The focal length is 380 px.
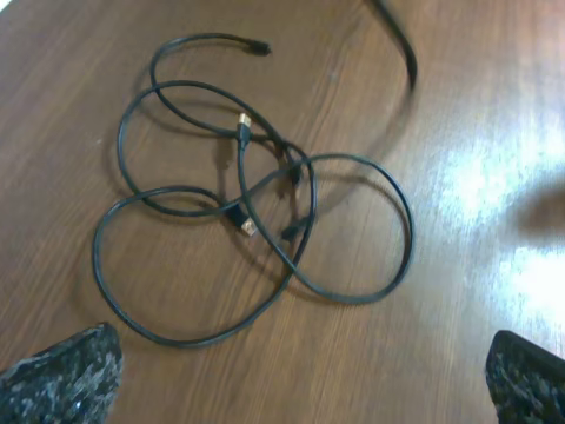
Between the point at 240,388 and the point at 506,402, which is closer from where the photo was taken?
the point at 506,402

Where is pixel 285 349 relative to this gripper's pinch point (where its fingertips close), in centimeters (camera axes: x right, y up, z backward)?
(-0.3, -8.3, -23.1)

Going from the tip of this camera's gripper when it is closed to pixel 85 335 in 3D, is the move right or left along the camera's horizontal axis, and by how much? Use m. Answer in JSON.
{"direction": "left", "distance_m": 0.049}

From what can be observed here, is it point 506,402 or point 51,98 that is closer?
point 506,402

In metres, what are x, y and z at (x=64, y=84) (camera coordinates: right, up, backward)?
(-0.244, 0.143, -0.445)

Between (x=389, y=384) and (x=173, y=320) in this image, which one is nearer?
(x=389, y=384)

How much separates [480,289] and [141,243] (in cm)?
32.3

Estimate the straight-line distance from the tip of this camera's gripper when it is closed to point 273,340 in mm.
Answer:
247

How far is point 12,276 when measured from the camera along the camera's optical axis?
0.350 m

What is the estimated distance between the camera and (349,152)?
1.361 feet

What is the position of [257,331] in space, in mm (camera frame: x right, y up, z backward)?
(-21, -103, -332)

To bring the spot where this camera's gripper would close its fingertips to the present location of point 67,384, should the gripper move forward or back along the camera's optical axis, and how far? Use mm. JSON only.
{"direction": "back", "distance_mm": 19}

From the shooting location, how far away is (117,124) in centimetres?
42.3

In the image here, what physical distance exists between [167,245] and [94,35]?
0.295 meters

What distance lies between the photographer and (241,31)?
49.0 cm

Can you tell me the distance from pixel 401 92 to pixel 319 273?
0.252 metres

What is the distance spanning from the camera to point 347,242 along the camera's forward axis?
1.211 ft

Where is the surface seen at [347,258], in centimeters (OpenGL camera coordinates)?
(6.3, -4.4, -36.2)

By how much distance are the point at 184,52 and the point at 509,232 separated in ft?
1.390

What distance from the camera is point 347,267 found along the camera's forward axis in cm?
35.8

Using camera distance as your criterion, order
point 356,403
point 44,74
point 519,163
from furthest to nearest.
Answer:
point 44,74 → point 519,163 → point 356,403

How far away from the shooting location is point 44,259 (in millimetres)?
357

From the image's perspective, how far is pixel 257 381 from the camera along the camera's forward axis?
315mm

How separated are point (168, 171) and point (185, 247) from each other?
0.086 meters

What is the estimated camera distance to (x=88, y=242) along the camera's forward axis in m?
0.365

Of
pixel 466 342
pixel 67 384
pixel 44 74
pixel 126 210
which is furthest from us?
pixel 44 74

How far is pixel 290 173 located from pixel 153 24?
27.5cm
